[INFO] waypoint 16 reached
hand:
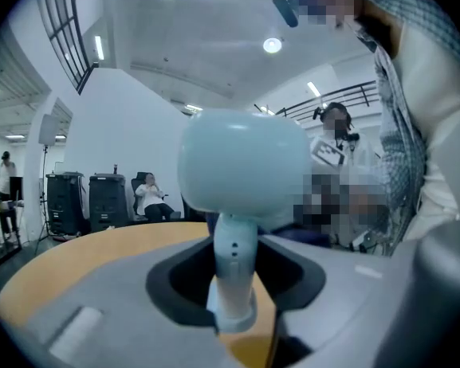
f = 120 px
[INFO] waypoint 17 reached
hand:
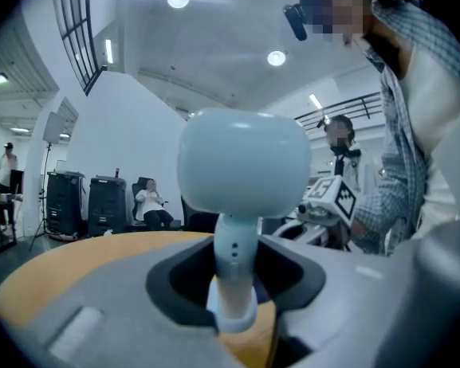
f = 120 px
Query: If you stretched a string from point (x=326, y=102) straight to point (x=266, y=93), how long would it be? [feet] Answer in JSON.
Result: {"answer_ft": 8.3}
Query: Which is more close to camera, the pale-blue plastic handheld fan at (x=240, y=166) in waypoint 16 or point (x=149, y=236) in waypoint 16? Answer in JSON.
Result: {"answer": "pale-blue plastic handheld fan at (x=240, y=166) in waypoint 16"}
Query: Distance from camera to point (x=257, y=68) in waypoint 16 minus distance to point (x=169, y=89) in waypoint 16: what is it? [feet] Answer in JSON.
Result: {"answer_ft": -3.8}
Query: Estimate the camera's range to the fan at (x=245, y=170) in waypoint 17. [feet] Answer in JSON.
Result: {"answer_ft": 0.2}
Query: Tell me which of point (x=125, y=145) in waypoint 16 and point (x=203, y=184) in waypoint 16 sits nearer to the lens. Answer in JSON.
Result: {"answer": "point (x=203, y=184) in waypoint 16"}
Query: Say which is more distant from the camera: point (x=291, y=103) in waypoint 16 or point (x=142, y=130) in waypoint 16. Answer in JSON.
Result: {"answer": "point (x=291, y=103) in waypoint 16"}
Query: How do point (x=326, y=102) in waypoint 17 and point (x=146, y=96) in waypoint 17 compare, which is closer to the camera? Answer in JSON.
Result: {"answer": "point (x=146, y=96) in waypoint 17"}
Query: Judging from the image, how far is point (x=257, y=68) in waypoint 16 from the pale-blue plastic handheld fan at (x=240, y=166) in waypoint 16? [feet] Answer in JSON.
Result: {"answer_ft": 18.2}
